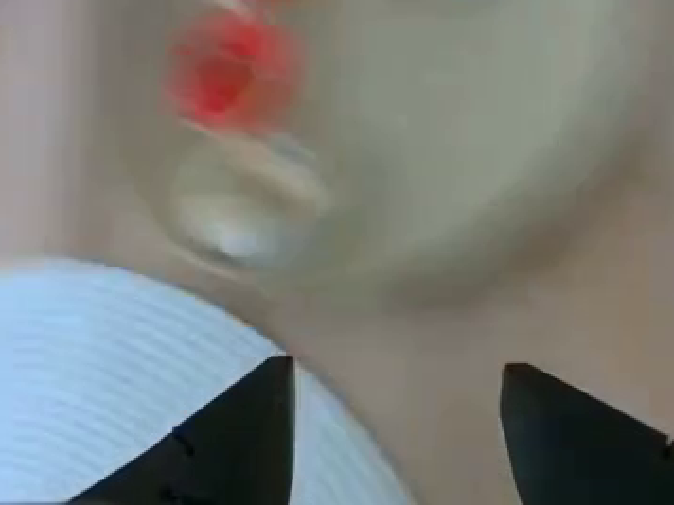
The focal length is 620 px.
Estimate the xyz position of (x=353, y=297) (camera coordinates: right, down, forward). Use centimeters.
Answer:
(0.6, 1.6, 22.0)

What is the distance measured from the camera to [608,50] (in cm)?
21.9

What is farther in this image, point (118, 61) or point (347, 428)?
point (118, 61)

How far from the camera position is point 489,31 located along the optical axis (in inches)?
9.31

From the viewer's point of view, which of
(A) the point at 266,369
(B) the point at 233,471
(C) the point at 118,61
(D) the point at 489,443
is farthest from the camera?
(C) the point at 118,61

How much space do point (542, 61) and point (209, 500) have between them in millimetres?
209

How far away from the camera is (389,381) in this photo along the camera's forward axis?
0.21 meters

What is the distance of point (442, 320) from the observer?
0.21 m

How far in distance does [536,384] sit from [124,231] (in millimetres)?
207

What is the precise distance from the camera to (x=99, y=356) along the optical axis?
24.2 cm

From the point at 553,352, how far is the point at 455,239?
0.167 ft

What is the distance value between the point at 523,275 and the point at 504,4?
0.349 ft

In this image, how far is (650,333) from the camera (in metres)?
0.19

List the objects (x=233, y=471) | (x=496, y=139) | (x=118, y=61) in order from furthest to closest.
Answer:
1. (x=118, y=61)
2. (x=496, y=139)
3. (x=233, y=471)

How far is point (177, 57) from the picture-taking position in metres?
0.26

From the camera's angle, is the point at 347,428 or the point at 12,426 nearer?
the point at 347,428

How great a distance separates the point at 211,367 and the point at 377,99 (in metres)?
0.12

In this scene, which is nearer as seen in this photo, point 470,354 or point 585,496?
point 585,496

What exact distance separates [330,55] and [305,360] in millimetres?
123

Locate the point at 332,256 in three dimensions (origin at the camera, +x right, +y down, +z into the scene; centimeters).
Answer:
(-0.2, 0.2, 22.6)

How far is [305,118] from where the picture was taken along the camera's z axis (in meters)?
0.24

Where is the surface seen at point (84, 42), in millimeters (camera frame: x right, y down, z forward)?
(-120, -100, 298)

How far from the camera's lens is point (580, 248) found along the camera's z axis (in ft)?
0.68
